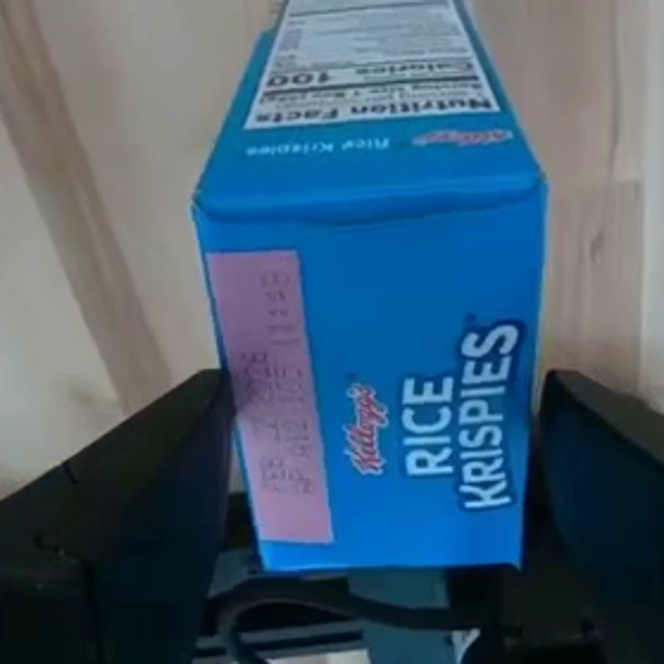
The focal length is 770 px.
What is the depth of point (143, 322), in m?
0.206
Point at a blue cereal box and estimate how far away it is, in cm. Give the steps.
Pixel: (370, 205)
Opposite edges: (207, 277), (540, 266)
Apparent span = √((540 - 207)² + (277 - 266)²) = 333 px
True span ≈ 3.8 cm
Distance = focal length × true span / apparent span = 770 × 3.8 / 333 = 8.8 cm
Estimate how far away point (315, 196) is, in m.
0.085
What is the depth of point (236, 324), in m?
0.093
